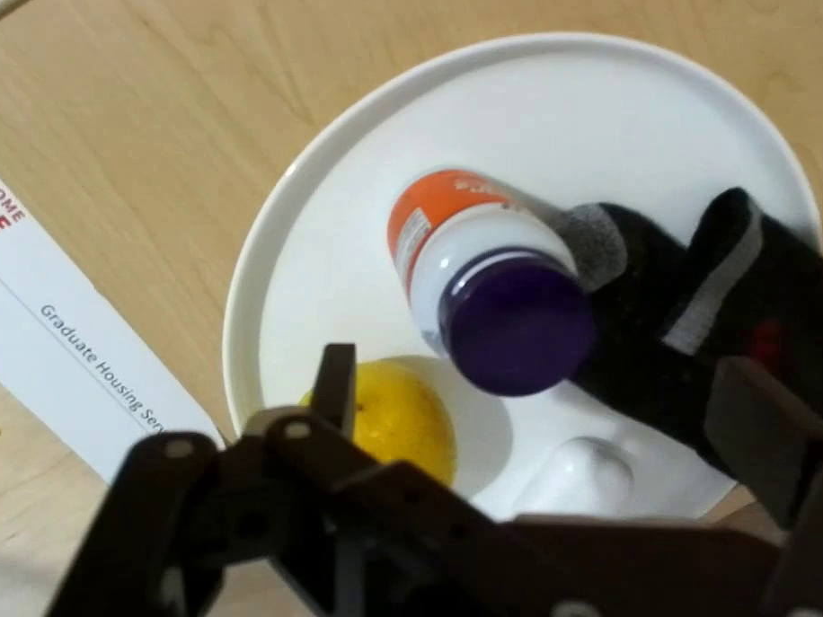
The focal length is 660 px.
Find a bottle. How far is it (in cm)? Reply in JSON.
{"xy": [485, 265], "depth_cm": 17.5}
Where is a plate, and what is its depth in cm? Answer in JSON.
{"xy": [581, 115], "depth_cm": 26.0}
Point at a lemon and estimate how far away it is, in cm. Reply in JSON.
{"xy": [402, 427], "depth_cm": 24.1}
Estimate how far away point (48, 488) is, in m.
0.340
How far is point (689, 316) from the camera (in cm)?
25.2
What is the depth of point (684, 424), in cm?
27.8
